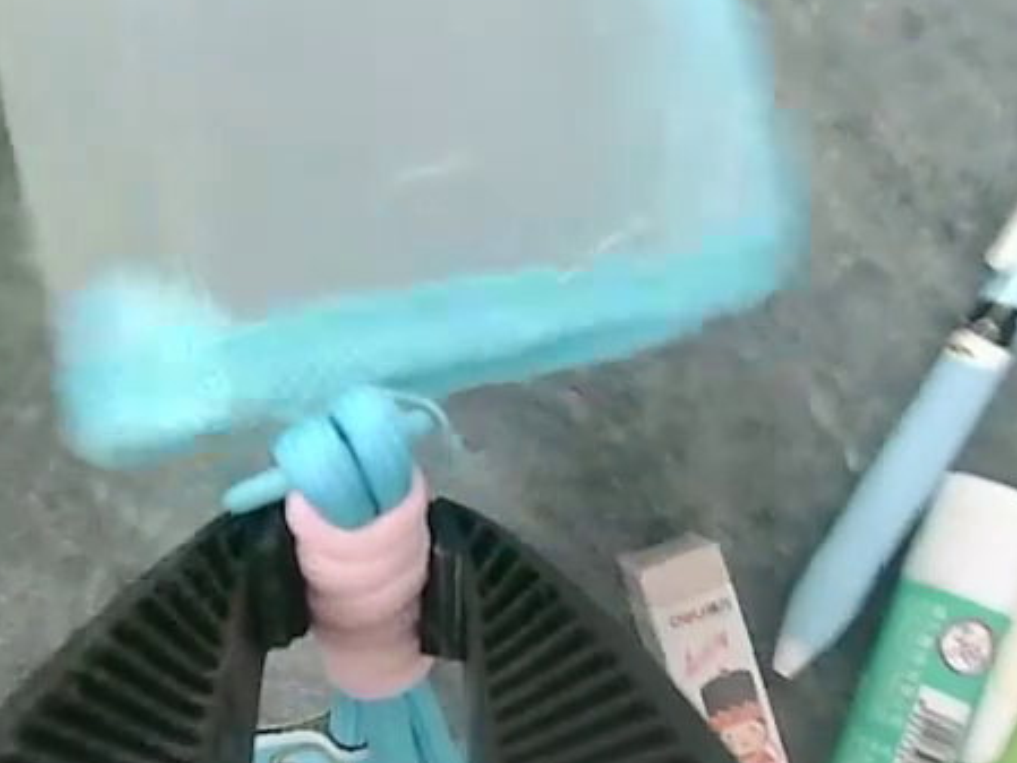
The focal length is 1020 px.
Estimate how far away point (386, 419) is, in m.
0.12
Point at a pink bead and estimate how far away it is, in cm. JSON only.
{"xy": [363, 612], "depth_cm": 12.5}
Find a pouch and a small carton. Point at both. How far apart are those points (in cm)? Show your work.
Pouch: pixel (368, 69), depth: about 20.3 cm
Small carton: pixel (710, 678), depth: about 18.4 cm
Gap in the image plane: about 13.1 cm
Depth gap = 20.3 - 18.4 = 1.9 cm
Distance = sqrt(gap in the image plane^2 + depth gap^2) = sqrt(13.1^2 + 1.9^2) = 13.2 cm
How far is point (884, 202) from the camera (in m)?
0.22
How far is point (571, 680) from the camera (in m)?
0.10
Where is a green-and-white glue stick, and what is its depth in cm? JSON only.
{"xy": [923, 703], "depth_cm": 18.9}
